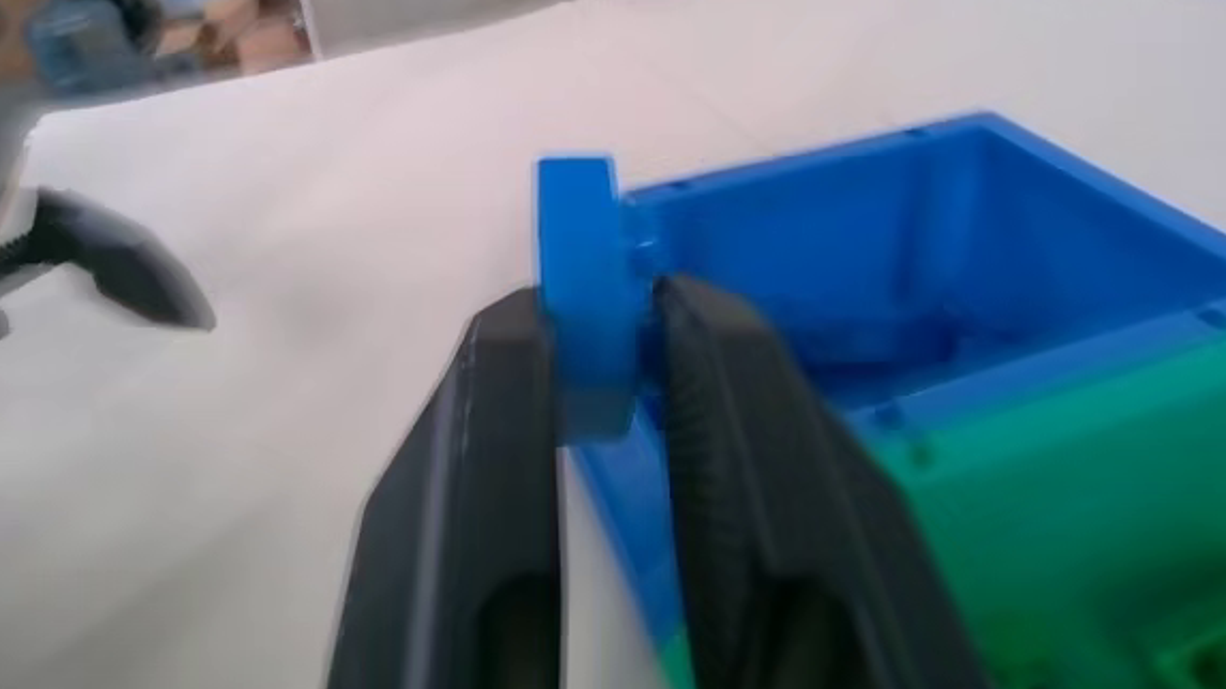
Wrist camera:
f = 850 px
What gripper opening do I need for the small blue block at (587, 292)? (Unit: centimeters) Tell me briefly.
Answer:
1.2 cm wide.
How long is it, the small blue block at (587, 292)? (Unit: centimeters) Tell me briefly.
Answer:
Somewhere around 3.4 cm.
